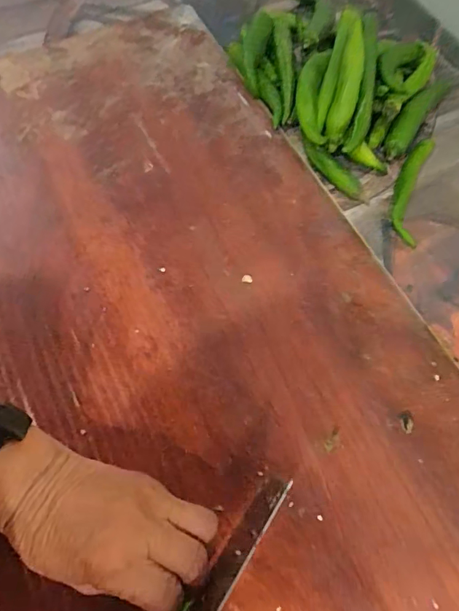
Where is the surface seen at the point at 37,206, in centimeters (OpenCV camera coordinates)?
(-18.8, -9.7, 43.7)

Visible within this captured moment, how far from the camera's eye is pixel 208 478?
0.324 m

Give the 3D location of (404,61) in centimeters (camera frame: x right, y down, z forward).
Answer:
(20.0, -28.0, 50.9)

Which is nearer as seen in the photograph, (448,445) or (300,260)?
(448,445)

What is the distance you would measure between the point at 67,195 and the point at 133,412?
235 millimetres

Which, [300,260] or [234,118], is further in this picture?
[234,118]

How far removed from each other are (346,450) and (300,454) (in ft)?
0.118

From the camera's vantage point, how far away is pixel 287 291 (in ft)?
1.287

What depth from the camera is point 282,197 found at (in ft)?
1.459

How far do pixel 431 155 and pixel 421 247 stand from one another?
124 mm

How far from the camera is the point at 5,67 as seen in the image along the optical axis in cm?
52.9

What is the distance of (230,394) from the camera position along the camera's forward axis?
0.353 metres

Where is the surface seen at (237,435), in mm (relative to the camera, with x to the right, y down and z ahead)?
(6, 101, 338)

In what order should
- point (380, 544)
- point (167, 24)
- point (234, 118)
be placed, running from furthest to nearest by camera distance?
point (167, 24) → point (234, 118) → point (380, 544)

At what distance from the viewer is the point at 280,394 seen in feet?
1.165

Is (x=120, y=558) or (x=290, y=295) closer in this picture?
(x=120, y=558)

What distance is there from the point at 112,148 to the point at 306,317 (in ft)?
0.882

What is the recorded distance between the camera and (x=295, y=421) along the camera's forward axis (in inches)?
13.52

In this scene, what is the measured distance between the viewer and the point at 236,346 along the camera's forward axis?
0.374 meters

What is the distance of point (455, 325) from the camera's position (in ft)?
1.289

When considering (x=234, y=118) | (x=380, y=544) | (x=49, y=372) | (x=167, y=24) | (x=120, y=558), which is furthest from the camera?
(x=167, y=24)

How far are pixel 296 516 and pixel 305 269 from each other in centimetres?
20.6

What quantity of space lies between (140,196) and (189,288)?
117 millimetres
